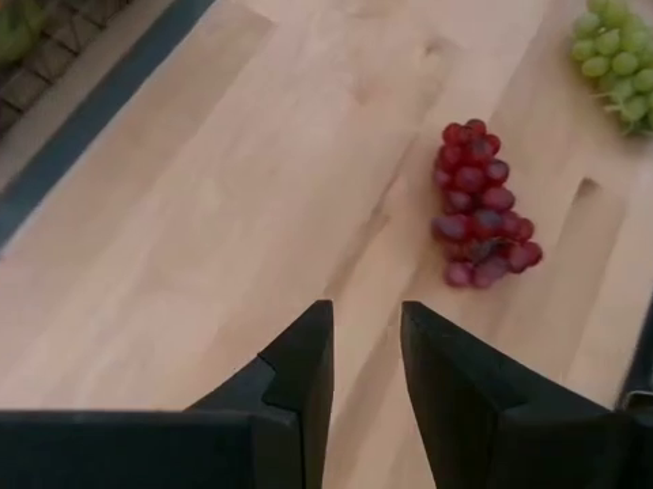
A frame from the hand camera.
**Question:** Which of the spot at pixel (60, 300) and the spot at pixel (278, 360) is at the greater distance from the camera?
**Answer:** The spot at pixel (60, 300)

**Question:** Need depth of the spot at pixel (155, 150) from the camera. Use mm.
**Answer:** Around 309 millimetres

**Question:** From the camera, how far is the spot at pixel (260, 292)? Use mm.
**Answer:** Around 297 millimetres

